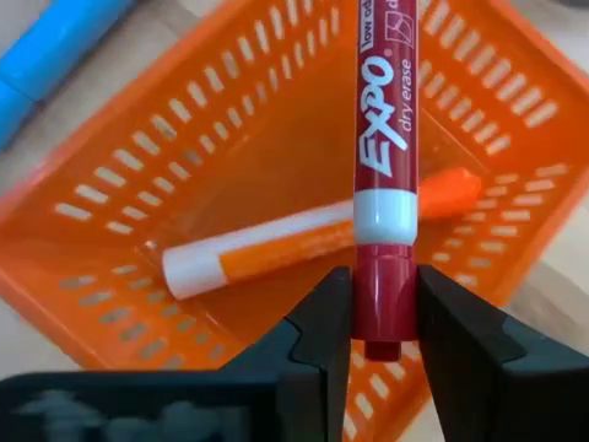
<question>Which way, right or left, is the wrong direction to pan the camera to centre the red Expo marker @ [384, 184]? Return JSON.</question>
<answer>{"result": "left"}</answer>
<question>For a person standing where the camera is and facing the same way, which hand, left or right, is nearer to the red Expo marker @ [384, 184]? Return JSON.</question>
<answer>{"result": "right"}</answer>
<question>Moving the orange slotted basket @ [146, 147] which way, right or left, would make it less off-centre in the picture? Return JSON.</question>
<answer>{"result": "right"}</answer>
